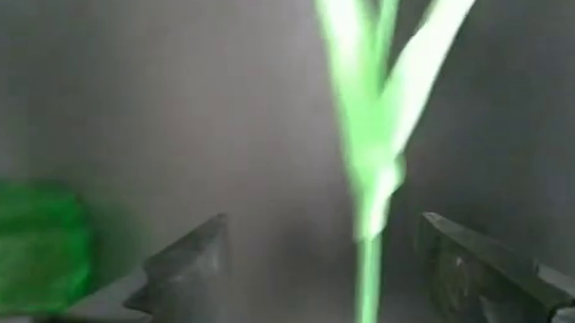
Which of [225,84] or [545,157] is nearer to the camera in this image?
[545,157]

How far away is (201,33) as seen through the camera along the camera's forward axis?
0.528 feet

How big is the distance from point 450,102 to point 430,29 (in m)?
0.027

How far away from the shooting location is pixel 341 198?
143mm

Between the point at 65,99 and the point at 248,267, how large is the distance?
0.107 metres

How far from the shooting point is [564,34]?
13.1 cm

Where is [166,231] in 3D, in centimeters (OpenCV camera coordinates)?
(-4.7, 2.7, 15.8)

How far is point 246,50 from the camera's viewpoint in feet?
0.512

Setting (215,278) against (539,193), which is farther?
(539,193)

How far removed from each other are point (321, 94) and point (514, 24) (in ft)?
0.227

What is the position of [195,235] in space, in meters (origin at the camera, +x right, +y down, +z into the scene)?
(-0.020, 0.016, 0.087)

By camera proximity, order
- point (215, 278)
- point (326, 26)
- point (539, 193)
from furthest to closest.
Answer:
1. point (326, 26)
2. point (539, 193)
3. point (215, 278)

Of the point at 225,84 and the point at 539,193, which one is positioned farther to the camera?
the point at 225,84

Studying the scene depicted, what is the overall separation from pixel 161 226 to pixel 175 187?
0.052 feet

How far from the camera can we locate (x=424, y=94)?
0.139m

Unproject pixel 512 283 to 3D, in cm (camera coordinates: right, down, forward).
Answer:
(3.7, 2.0, 6.6)

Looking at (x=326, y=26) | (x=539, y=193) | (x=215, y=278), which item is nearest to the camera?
(x=215, y=278)

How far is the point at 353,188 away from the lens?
142mm

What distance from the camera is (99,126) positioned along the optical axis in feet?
0.552

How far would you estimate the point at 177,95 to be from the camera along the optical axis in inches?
6.35

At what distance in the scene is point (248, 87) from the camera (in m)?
0.154

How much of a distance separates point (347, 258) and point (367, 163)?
3.4cm

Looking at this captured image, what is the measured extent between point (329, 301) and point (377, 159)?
0.052m
